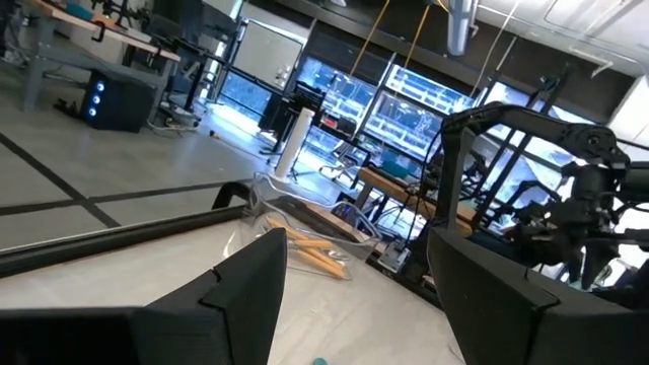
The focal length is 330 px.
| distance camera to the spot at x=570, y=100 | 13 feet |
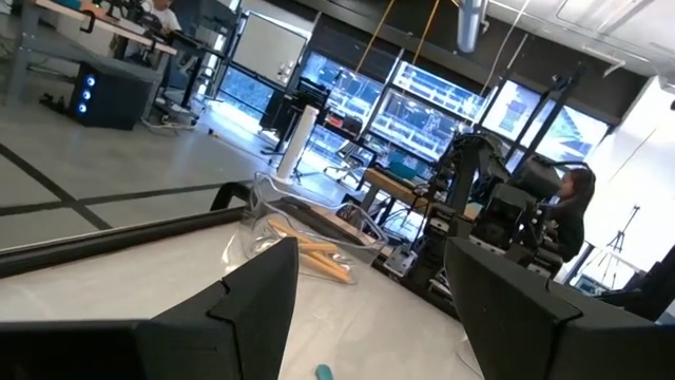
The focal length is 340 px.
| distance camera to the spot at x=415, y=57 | 14 feet |
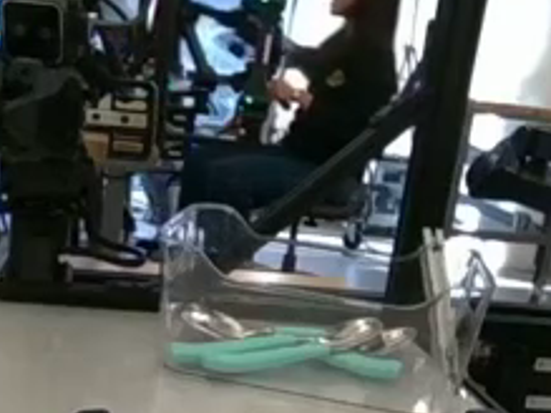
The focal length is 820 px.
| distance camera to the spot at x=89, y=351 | 2 feet |
